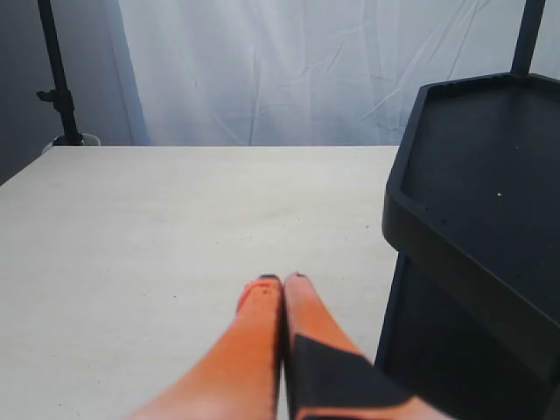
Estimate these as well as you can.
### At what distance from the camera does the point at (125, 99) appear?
34.1 in

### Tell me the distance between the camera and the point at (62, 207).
22.7 in

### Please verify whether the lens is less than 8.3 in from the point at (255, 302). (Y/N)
Y

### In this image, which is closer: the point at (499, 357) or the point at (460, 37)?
the point at (499, 357)

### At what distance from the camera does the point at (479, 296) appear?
7.2 in

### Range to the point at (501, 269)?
7.0 in

